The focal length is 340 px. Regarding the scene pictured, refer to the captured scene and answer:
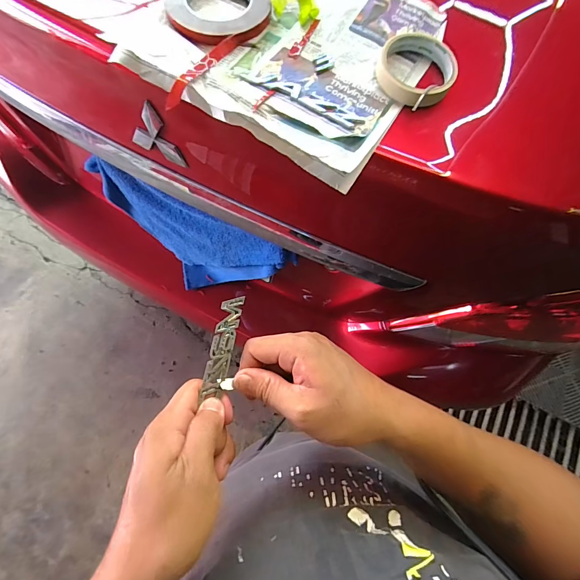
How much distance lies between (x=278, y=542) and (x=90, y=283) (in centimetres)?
150.5

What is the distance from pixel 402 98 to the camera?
38.5 cm

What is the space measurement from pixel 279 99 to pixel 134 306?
128.6cm

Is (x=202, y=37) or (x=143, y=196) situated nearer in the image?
(x=202, y=37)

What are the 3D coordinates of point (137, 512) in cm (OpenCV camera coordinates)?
(-9.3, 13.6, 20.7)

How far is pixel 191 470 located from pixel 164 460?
0.019 m

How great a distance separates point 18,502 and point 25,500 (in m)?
0.024

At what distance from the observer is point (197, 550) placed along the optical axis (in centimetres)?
21.0

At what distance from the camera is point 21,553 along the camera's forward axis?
1.065m

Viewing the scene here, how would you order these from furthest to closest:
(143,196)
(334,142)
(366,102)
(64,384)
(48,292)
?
(48,292) > (64,384) > (143,196) > (366,102) > (334,142)

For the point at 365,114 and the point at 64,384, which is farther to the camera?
the point at 64,384

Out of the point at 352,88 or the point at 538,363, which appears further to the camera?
the point at 538,363

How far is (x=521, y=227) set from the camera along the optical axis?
598mm

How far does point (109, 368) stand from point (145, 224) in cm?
90.1

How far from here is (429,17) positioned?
0.434m

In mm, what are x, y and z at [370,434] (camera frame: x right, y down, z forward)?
(59, 106, 248)

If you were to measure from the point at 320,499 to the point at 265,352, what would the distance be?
0.132 metres

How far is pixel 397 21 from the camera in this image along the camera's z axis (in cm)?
42.8

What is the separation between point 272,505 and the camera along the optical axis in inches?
11.24

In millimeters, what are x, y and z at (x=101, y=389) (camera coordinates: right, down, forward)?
(-699, 371, 1254)

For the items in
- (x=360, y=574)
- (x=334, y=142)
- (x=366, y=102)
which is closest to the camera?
(x=360, y=574)

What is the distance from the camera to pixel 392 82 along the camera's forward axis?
38.4 centimetres

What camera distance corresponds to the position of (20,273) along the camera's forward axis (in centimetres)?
145.4
